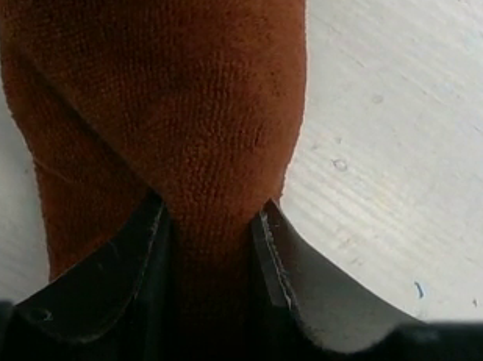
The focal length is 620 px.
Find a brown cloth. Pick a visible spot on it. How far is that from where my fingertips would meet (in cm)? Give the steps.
Where the fingertips would meet: at (211, 204), depth ≈ 14.9 cm
Brown cloth: at (150, 3), depth ≈ 13.7 cm
Forward = object depth - fingertip depth = 13.7 - 14.9 = -1.2 cm
Right of the fingertips ≈ -1.3 cm
Down from the fingertips ≈ -4.6 cm
Distance = √(forward² + right² + down²) = √((-1.2)² + (-1.3)² + (-4.6)²) = 4.9 cm
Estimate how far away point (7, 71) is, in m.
0.153
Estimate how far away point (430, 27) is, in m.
0.203
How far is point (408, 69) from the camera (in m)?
0.200
